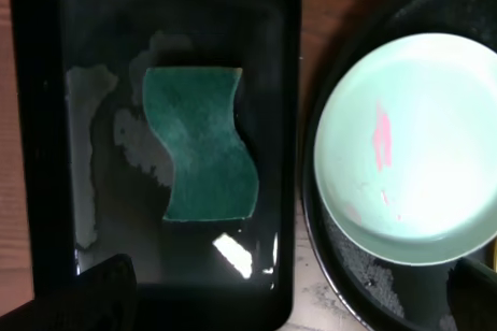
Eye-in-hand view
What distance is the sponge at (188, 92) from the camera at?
0.246 m
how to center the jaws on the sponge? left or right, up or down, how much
left by 0.072 m, up by 0.001 m
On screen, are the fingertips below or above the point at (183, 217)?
below
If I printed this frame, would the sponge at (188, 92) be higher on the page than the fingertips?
yes
